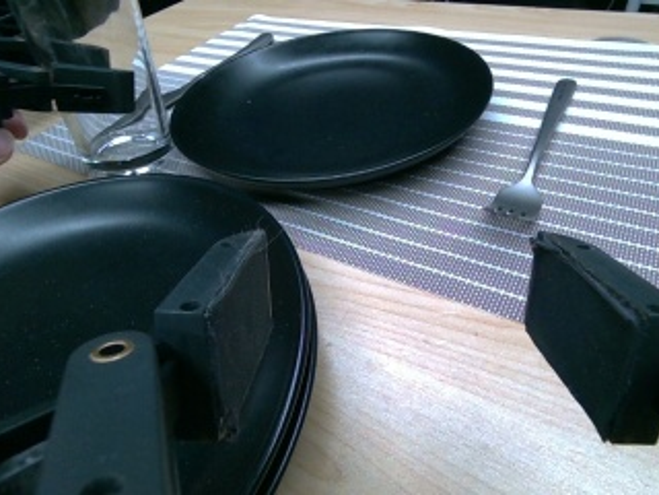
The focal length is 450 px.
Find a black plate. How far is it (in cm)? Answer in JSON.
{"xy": [338, 106], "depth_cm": 31.6}
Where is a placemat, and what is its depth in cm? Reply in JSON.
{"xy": [406, 225], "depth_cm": 23.2}
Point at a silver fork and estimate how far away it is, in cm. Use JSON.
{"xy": [517, 201], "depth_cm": 23.1}
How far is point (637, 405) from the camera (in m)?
0.07
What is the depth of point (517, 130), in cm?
28.4
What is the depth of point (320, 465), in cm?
15.3
